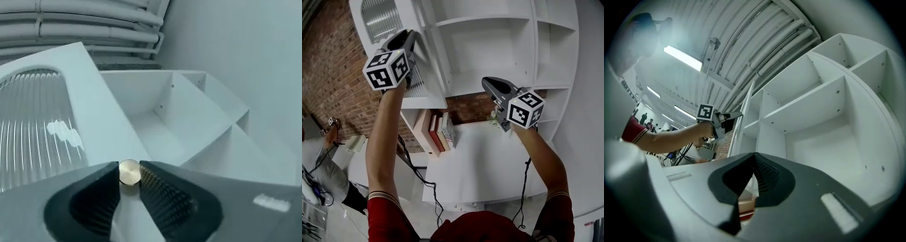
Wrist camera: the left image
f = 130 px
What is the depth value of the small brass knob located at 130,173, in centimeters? 11.2 cm.
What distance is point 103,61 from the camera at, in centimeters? 101.8 cm.
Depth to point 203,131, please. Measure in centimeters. 55.0 cm.
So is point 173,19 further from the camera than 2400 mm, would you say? Nope.
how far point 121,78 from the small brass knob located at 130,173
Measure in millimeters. 372 mm.
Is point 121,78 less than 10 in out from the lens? Nope.
